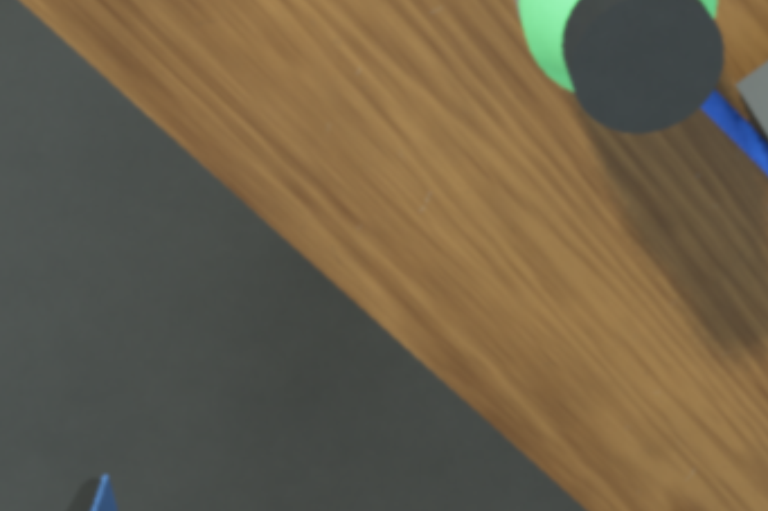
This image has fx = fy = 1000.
Question: Where is the point at x=91, y=1 left-right relative to the gripper fingers, and how far? Measure in centimeters. Just the number. Positive means right.
Answer: -10.3

Question: Which is closer to the gripper's jaws: the point at x=742, y=50, or the point at x=492, y=397?
Answer: point at x=742, y=50

Question: How far must you still advance to be level with the point at x=91, y=1? Measure in centimeters. Just the number.
Answer: 16.8

